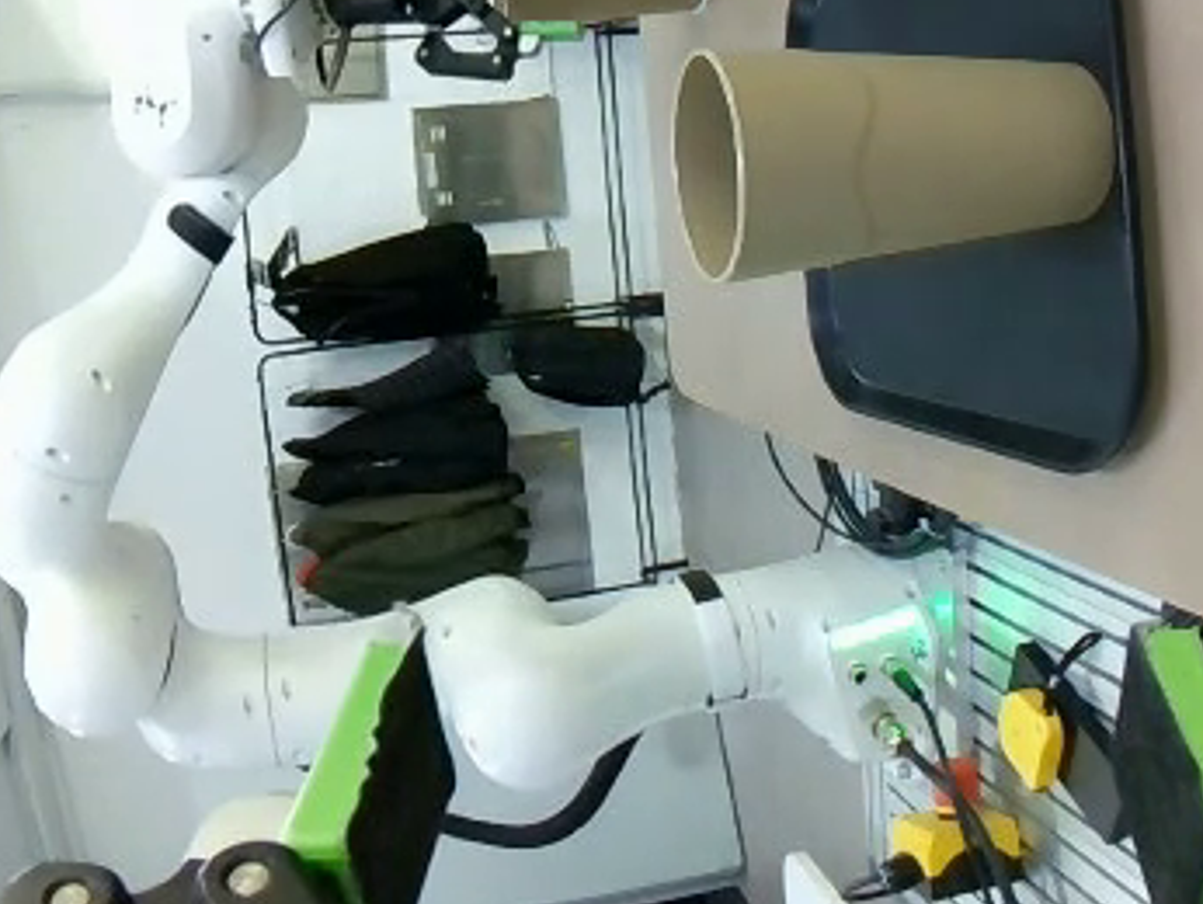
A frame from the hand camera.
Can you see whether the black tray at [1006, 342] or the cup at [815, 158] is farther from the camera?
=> The black tray
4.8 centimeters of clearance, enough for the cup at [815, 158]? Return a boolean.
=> False
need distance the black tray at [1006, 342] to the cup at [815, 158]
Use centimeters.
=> 19.5 centimeters
